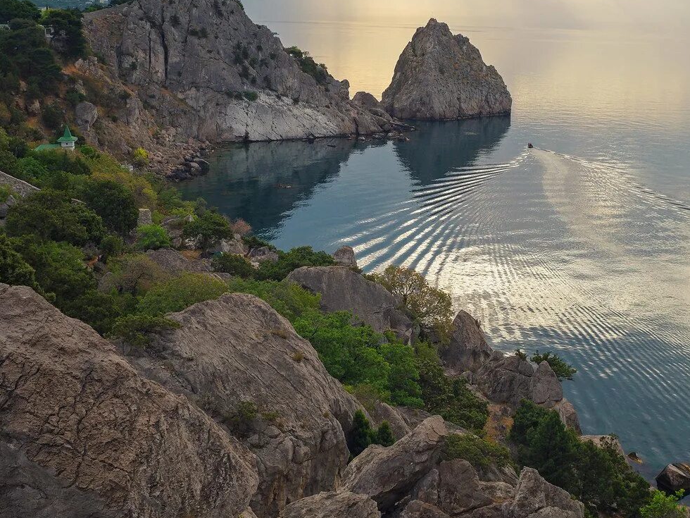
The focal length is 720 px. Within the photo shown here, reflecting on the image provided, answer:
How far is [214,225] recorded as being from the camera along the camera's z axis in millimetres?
62891

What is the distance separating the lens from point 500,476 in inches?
855

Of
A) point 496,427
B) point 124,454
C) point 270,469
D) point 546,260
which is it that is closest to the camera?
point 124,454

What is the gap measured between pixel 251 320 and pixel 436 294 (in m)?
31.8

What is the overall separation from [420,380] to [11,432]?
96.2ft

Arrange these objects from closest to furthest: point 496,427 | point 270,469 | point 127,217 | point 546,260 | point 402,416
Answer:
point 270,469
point 402,416
point 496,427
point 127,217
point 546,260

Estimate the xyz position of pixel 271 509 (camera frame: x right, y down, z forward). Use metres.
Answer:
(-1.69, 5.89, 17.39)

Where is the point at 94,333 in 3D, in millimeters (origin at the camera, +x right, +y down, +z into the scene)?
(-4983, 1474, 15054)

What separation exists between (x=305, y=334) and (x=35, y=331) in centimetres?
1835

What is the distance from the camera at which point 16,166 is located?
185ft

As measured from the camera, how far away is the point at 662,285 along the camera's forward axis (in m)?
60.6

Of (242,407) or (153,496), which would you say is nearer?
(153,496)

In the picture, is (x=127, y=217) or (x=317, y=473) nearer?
(x=317, y=473)

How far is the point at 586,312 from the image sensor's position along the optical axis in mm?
57077

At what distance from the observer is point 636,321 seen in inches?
2156

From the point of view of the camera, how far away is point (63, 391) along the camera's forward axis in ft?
44.3

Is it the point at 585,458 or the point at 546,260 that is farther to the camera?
the point at 546,260

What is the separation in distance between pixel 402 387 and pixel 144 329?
61.6 feet

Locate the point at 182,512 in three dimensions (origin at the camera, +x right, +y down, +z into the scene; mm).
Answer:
(-2969, 4674, 13798)

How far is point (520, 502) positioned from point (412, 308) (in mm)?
33724

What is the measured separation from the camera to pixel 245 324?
21480 mm

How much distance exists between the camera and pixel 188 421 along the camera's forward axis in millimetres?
15003

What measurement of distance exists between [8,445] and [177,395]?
11.2 ft
